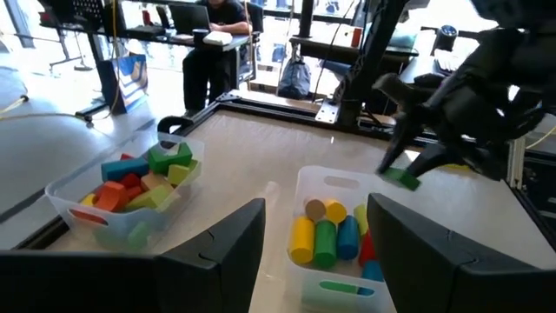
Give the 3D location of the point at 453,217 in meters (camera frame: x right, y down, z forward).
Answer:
(0.307, 0.103, 0.494)

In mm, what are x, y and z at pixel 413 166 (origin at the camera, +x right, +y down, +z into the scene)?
(173, 9, 364)

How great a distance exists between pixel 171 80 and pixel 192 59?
1327 millimetres

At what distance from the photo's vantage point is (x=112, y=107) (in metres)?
2.737

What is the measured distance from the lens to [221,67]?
2.376 metres

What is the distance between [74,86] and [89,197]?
3660 mm

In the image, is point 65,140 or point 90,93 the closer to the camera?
point 65,140

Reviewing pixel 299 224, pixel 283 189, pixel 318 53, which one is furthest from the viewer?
pixel 318 53

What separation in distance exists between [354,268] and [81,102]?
3.410 m

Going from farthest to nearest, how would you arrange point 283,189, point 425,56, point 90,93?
1. point 90,93
2. point 425,56
3. point 283,189

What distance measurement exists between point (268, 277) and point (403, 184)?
8.23 inches

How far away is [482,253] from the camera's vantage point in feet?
0.201

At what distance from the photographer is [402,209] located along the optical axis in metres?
0.090

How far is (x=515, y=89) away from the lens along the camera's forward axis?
0.983 ft

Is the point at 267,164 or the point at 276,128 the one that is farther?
the point at 276,128

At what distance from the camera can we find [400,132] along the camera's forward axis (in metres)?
0.344

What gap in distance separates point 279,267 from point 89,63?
4.190 meters

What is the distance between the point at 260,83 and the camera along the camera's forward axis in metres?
3.211

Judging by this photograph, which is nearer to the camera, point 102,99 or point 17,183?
point 17,183

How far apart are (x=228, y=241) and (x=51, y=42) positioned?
15.335 ft

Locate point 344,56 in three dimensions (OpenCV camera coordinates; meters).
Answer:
(0.236, -0.379, 1.037)

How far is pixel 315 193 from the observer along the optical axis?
44.0 centimetres

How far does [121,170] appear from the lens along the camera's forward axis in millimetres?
416
